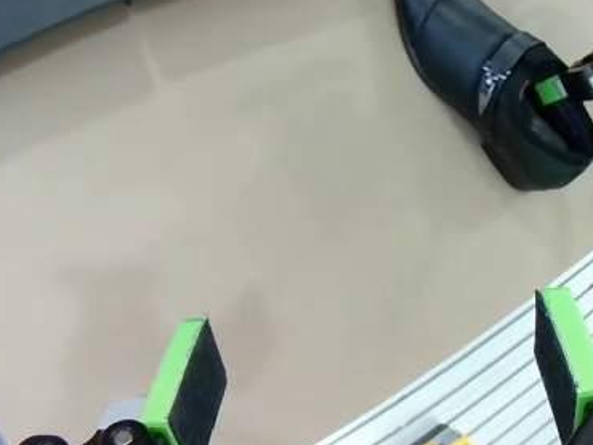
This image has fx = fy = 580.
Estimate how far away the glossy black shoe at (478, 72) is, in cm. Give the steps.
Actual size: about 10.0 cm
Edge pixels: (444, 102), (525, 33)
Size in pixels = sqrt((525 - 444)^2 + (102 - 33)^2) = 106 px
Depth = focal length * actual size / size in pixels = 580 * 10.0 / 106 = 54.7 cm
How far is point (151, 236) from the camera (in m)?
0.444
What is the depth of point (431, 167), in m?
0.543
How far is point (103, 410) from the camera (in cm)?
40.1
